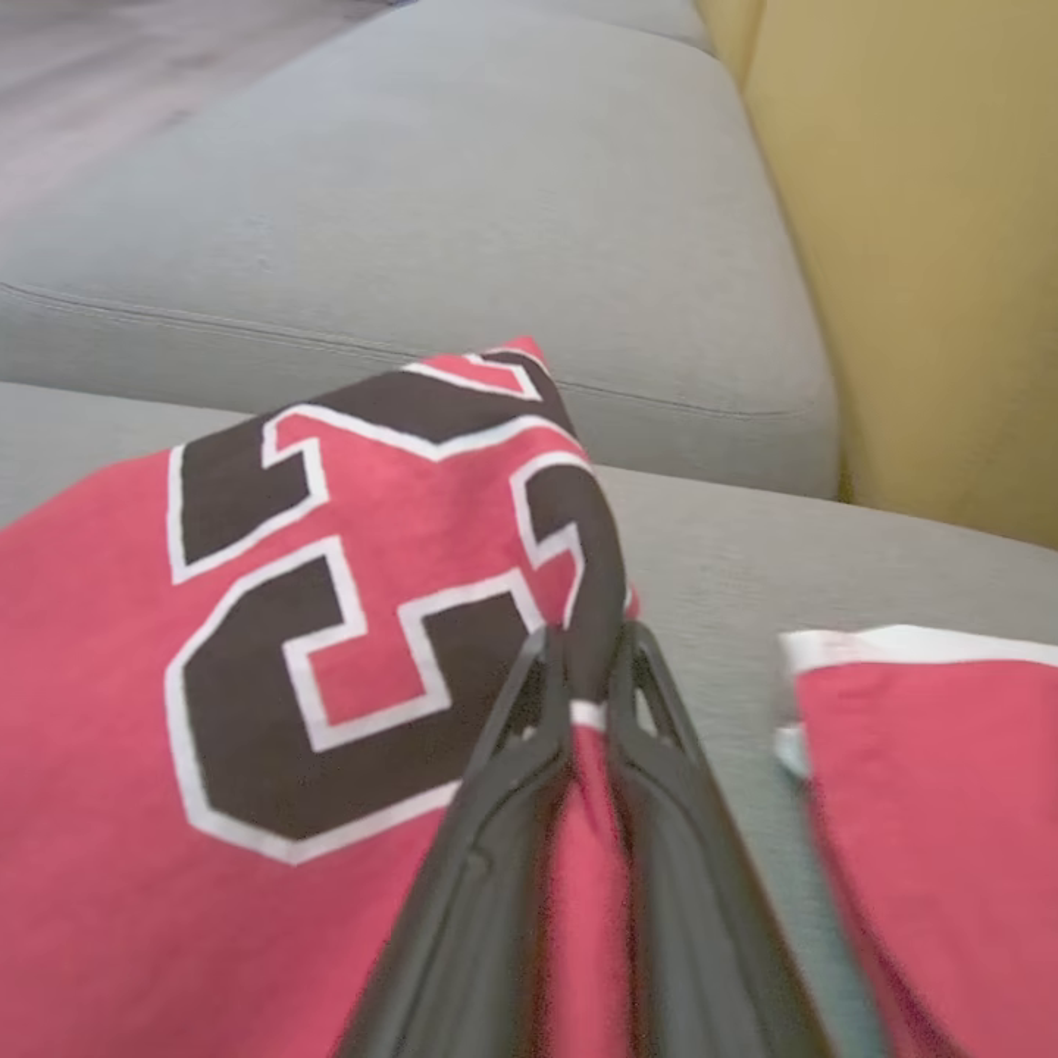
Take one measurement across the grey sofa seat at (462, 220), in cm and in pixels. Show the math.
Physical span ≈ 48.9 cm
Edges: (100, 169), (797, 268)
Apparent span = √((797 − 100)² + (268 − 169)²) = 704 px
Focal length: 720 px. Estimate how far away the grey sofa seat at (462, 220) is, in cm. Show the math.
Distance = focal length × physical span ÷ apparent span = 720 × 48.9 ÷ 704 = 50.0 cm
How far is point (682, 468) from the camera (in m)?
0.420
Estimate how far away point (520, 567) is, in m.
0.103
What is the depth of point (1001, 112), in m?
0.403
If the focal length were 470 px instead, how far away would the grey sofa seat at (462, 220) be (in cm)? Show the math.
Distance = focal length × physical span ÷ apparent span = 470 × 48.9 ÷ 704 = 32.6 cm
